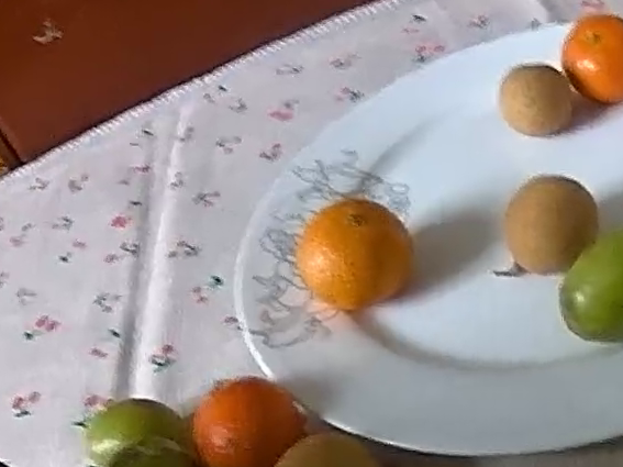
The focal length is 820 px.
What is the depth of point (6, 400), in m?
0.304
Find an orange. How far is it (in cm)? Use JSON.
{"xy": [354, 248], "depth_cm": 23.8}
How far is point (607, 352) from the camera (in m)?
0.206
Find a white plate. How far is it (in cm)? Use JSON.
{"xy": [470, 362], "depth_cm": 22.4}
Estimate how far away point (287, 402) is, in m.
0.215
